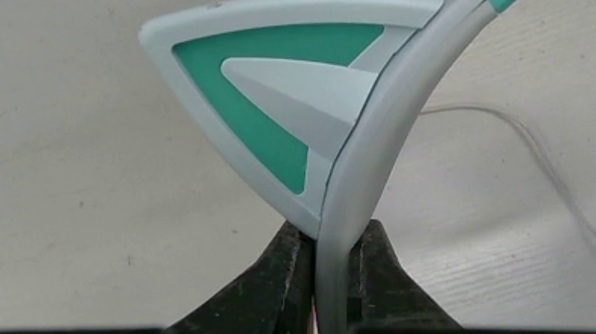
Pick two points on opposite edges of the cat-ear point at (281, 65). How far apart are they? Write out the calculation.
Physical size ≈ 3.7 cm
Opposite edges: (184, 12), (360, 109)
Apparent size = sqrt((360 - 184)^2 + (109 - 12)^2) = 201 px
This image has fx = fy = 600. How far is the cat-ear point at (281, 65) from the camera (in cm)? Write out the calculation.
Depth = focal length * physical size / apparent size = 600 * 3.7 / 201 = 11.0 cm
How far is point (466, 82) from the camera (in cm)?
35.8
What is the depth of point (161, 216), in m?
0.36
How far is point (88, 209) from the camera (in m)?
0.36
